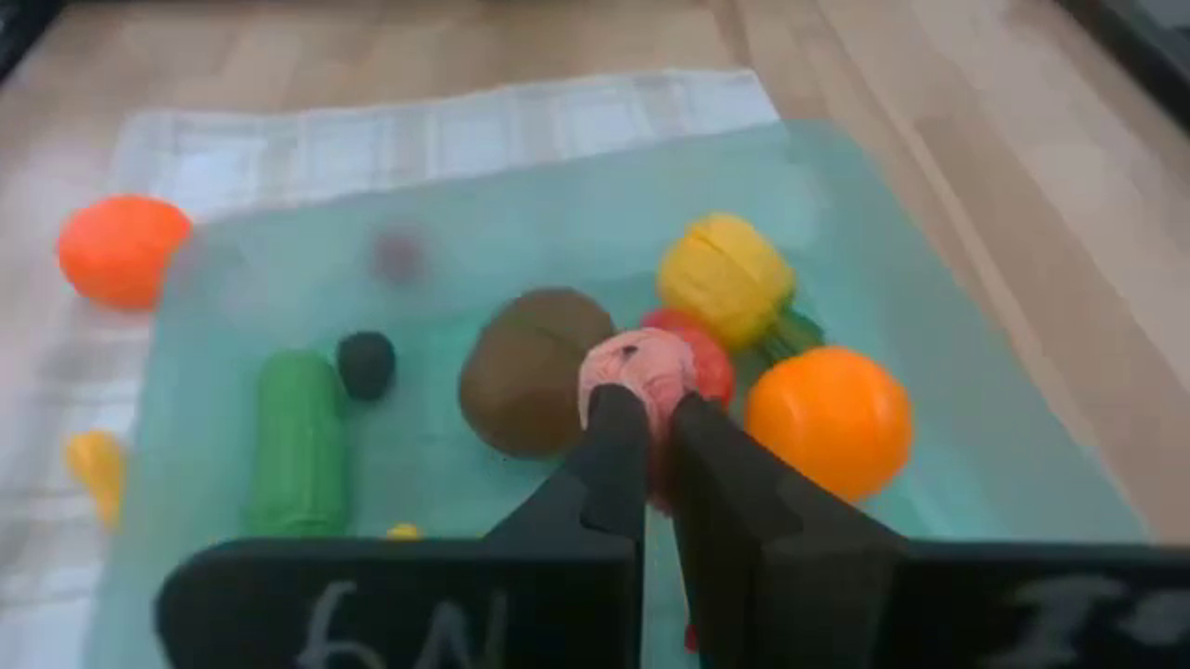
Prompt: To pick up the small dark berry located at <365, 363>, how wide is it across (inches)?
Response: about 0.8 in

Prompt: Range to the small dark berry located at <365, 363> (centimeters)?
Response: about 23.8 cm

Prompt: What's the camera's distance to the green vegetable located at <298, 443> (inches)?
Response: about 8.3 in

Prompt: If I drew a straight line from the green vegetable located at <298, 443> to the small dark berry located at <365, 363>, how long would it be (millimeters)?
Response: about 41 mm

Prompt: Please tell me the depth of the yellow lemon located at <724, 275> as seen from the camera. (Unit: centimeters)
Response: about 22.9 cm

